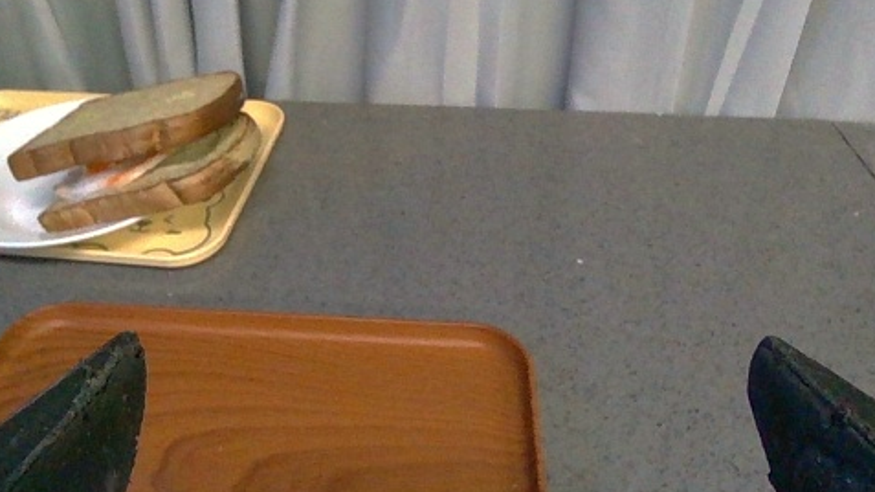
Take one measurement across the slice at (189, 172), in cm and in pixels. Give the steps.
Real size ≈ 14.1 cm
Endpoints: (67, 231), (259, 139)
Size in pixels = √((259 - 67)² + (231 - 139)²) = 213 px
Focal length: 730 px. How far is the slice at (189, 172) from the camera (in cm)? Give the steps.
Depth = focal length × real size / size in pixels = 730 × 14.1 / 213 = 48.3 cm
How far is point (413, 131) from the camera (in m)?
0.643
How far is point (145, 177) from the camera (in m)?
0.474
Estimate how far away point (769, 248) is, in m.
0.503
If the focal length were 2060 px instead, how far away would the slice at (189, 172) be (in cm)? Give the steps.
Depth = focal length × real size / size in pixels = 2060 × 14.1 / 213 = 136.4 cm
